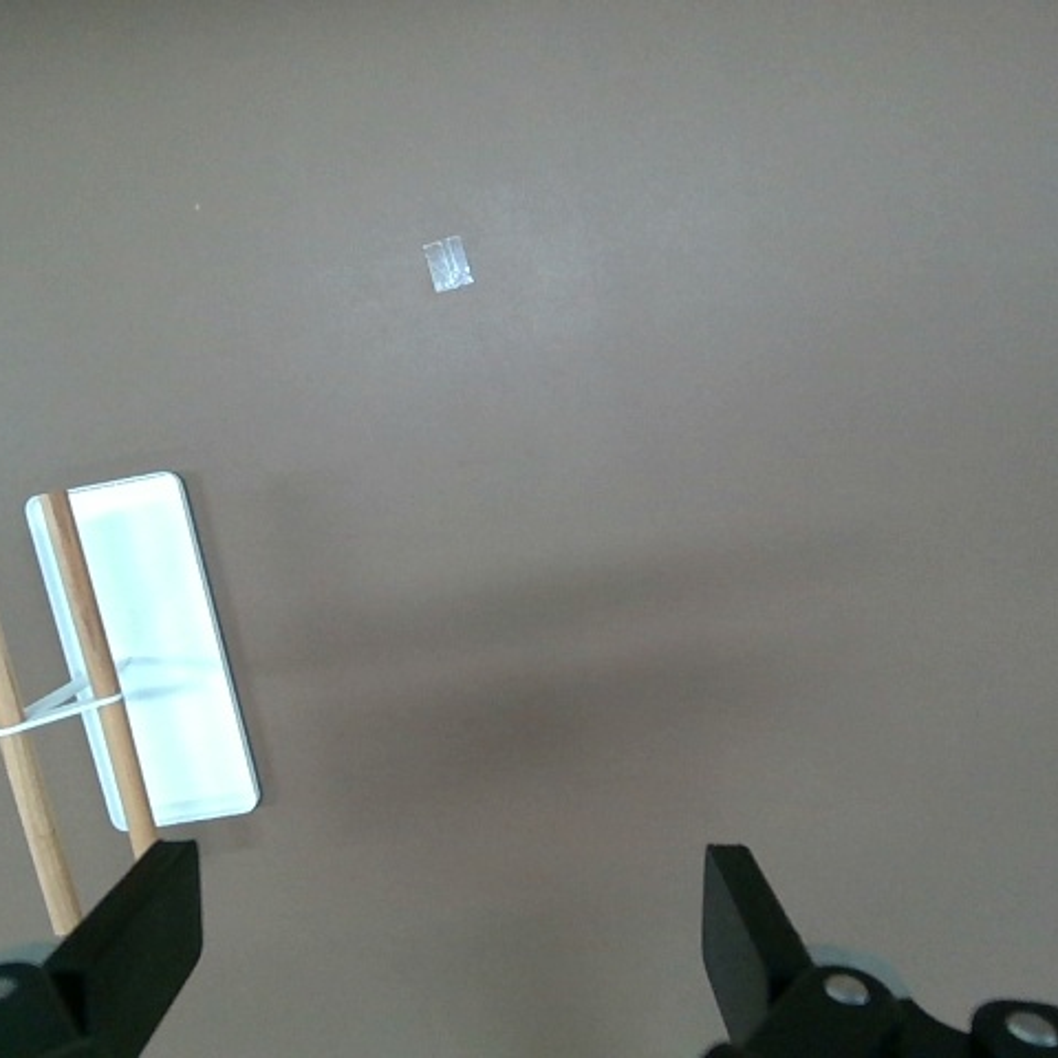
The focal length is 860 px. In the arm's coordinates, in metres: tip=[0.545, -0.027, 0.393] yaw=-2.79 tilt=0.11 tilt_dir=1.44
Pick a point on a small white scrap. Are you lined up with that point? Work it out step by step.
Small white scrap: at (446, 254)
Spot straight below the gripper: (524, 521)
Gap right in the picture: about -0.047 m
Gap up in the picture: about 0.168 m
Picture right, in the arm's axes = (cos(yaw), sin(yaw)) = (cos(-2.79), sin(-2.79)) = (-0.939, -0.344)
Picture up, in the arm's axes = (-sin(yaw), cos(yaw)) = (0.344, -0.939)
Move = gap right * picture right + gap up * picture up = -0.047 * (-0.939, -0.344) + 0.168 * (0.344, -0.939) = (0.102, -0.142) m
New position = tip + move = (0.545, -0.027) + (0.102, -0.142) = (0.647, -0.169) m
Length of the move = sqrt(0.102^2 + (-0.142)^2) = 0.175 m
Lined up (within 0.02 m)? 0.175 >= 0.02, so no
